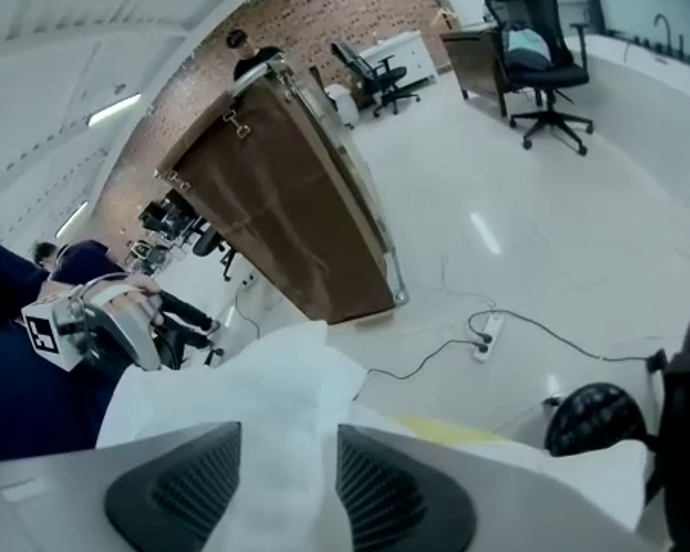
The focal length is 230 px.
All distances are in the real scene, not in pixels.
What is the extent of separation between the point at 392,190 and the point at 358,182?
1016 millimetres

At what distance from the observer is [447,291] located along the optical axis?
1102 millimetres

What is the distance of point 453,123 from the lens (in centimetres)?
204.6

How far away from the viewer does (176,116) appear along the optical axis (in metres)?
3.016

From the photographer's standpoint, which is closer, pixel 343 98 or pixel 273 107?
pixel 273 107

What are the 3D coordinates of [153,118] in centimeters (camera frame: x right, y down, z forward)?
(-314.3, -300.3, 289.4)

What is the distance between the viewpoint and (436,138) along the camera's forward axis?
2001 mm

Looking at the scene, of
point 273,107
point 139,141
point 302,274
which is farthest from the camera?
point 139,141

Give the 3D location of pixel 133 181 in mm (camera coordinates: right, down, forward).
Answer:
(-4203, -2200, 3481)

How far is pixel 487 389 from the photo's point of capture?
77.6 cm

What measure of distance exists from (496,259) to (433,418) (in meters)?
0.785

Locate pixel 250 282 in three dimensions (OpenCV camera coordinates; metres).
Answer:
(-0.828, 0.040, 1.925)

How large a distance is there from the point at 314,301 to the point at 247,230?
39.7 cm

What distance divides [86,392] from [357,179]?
0.959 m

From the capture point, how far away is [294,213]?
0.614 m

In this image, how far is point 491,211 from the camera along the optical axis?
4.155 ft

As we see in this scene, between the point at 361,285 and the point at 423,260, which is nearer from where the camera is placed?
the point at 361,285

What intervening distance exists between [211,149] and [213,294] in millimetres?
2027

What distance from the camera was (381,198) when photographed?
1803mm

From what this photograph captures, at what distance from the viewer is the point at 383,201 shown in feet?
5.787

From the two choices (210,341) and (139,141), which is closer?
(210,341)

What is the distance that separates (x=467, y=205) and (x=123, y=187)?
5942 millimetres

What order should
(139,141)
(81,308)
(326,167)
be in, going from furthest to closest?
(139,141) > (326,167) > (81,308)
